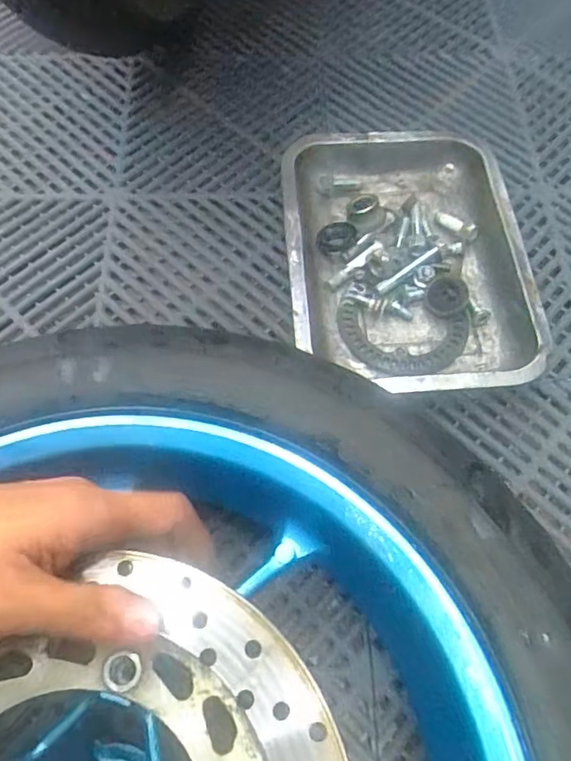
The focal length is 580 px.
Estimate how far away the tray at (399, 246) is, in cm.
47.8
